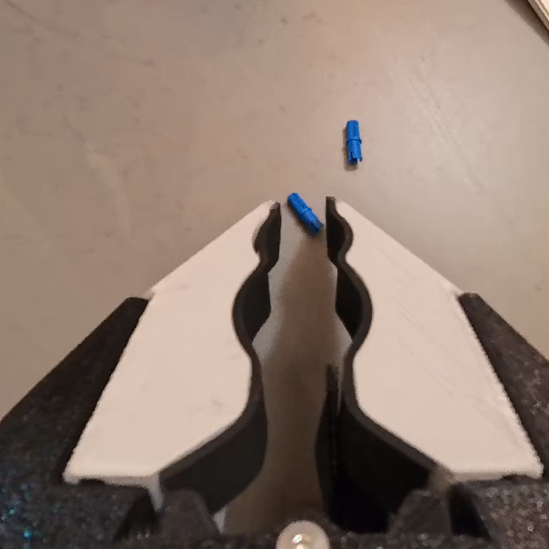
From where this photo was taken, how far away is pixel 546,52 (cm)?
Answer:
16.8 centimeters from the camera.
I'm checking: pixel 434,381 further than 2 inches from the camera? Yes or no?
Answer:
Yes
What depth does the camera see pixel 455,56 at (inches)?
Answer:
I'd estimate 6.7 inches.
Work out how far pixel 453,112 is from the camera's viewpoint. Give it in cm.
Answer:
Depth: 16.6 centimeters.
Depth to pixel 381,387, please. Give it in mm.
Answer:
Depth: 75 millimeters.
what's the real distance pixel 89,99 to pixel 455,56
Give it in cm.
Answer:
The distance is about 13.8 centimeters.
